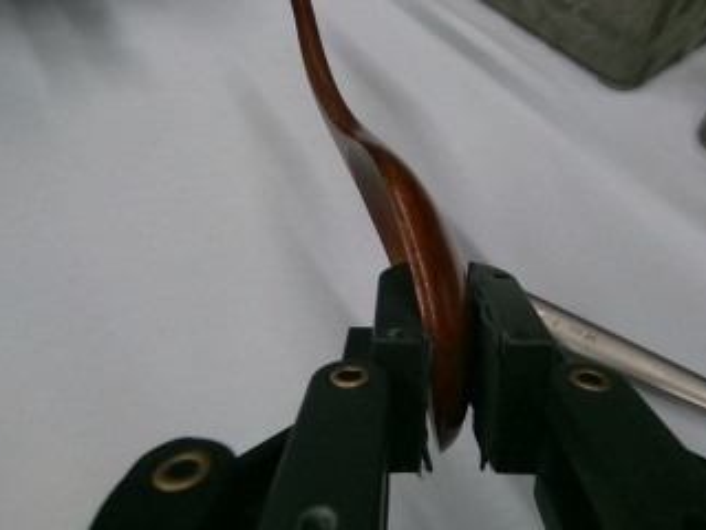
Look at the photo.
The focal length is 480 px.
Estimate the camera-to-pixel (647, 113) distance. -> around 17.5 cm
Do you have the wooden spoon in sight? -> yep
